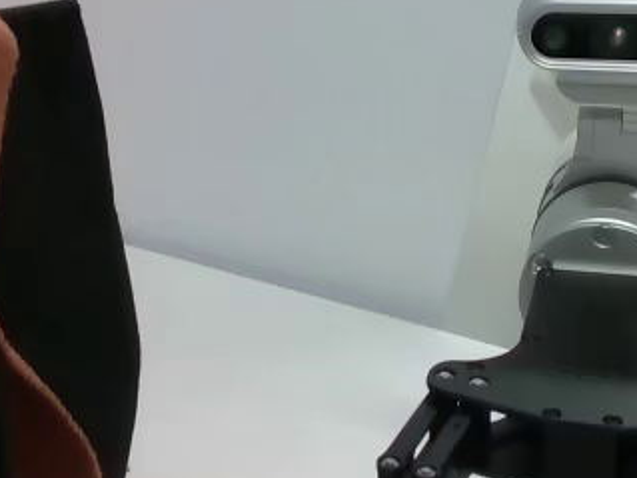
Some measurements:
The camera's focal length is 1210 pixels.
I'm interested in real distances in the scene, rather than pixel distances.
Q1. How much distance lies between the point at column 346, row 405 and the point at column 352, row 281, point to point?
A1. about 25.6 cm

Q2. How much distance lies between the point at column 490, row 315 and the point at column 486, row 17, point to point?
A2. about 103.1 cm

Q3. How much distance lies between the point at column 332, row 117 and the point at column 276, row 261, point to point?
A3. about 12.3 cm

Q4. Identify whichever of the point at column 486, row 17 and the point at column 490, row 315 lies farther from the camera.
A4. the point at column 490, row 315

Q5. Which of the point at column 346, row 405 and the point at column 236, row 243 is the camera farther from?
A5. the point at column 236, row 243

